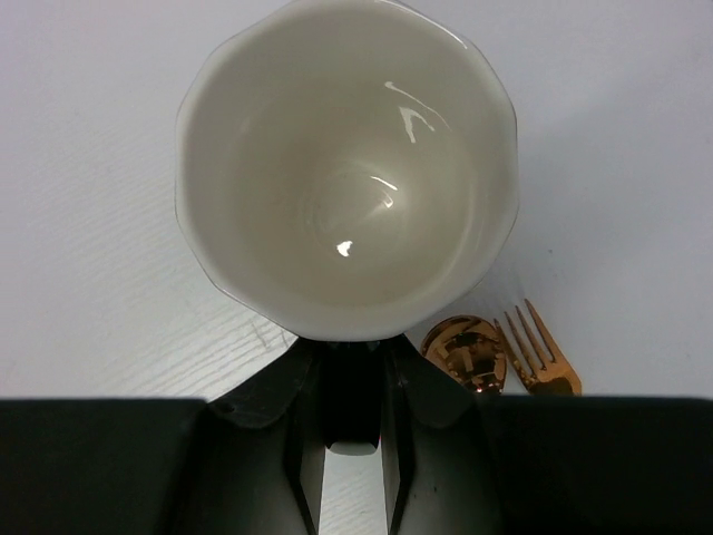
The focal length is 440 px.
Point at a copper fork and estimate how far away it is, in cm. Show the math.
Location: (550, 373)
Edges: (515, 370), (556, 345)
Size in pixels = sqrt((556 - 515)^2 + (370 - 345)^2) = 48 px
True size: about 2.3 cm
Distance from the camera = focal length * true size / size in pixels = 440 * 2.3 / 48 = 21.1 cm
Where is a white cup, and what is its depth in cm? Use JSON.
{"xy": [348, 178], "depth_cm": 13.2}
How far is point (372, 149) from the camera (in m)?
0.13
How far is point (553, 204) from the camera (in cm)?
20.9
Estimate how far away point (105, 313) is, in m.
0.21
